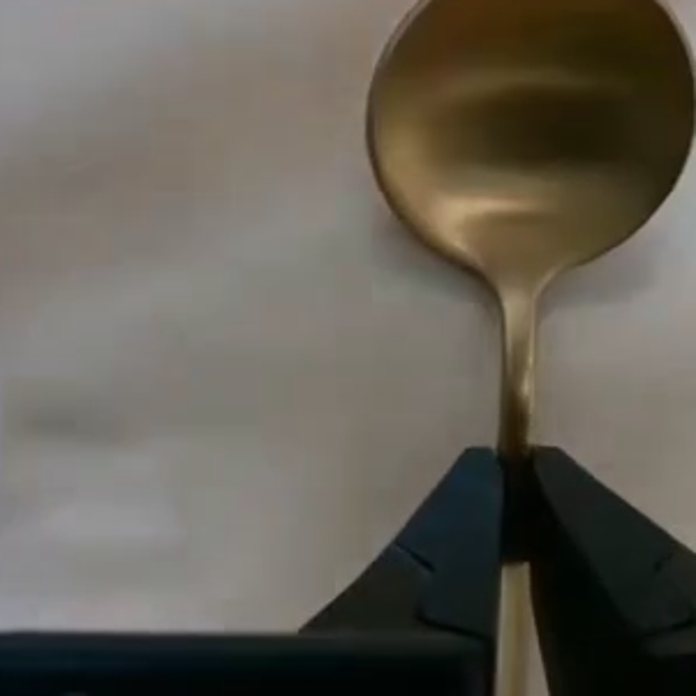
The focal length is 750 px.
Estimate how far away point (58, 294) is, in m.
0.095
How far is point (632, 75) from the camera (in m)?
0.091
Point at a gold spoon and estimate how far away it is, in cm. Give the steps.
Pixel: (535, 79)
Endpoints: (368, 116), (609, 248)
Size in pixels = √((609 - 368)² + (248 - 116)²) = 275 px
Real size ≈ 3.4 cm
Depth = focal length × real size / size in pixels = 750 × 3.4 / 275 = 9.3 cm
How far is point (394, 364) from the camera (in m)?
0.101
